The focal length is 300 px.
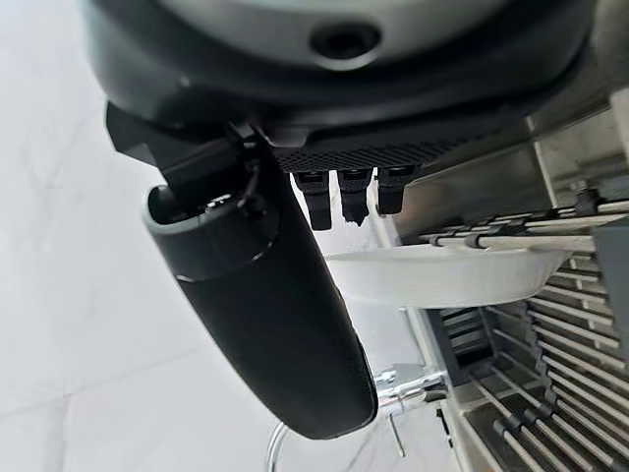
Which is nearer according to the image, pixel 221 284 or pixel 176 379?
pixel 221 284

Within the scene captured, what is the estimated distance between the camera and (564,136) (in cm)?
28.7

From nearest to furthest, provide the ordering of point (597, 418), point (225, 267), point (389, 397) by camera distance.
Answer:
point (225, 267) → point (597, 418) → point (389, 397)

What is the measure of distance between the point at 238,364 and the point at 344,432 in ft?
0.13

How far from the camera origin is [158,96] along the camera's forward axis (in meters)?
0.05

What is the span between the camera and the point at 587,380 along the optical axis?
221mm

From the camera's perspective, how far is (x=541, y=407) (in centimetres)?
26.5

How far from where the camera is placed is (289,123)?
2.13 inches

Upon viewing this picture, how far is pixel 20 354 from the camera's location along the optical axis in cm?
50.0

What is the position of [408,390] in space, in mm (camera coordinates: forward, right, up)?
(402, 131, -197)

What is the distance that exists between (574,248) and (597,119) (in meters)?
0.18

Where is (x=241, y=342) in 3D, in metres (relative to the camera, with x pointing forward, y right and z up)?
(0.069, -0.017, -0.023)

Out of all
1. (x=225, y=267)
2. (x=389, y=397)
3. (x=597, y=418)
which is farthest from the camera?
(x=389, y=397)

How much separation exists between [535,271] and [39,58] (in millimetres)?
745

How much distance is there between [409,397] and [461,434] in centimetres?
10.2

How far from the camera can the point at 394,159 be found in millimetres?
77

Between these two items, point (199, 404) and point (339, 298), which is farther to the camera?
point (199, 404)

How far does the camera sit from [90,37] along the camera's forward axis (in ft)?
0.14

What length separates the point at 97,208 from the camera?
19.87 inches

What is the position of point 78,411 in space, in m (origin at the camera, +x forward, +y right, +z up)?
(0.500, -0.397, -0.281)

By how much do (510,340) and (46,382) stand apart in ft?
2.31

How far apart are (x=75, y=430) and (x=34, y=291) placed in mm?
246

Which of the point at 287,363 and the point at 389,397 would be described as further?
the point at 389,397
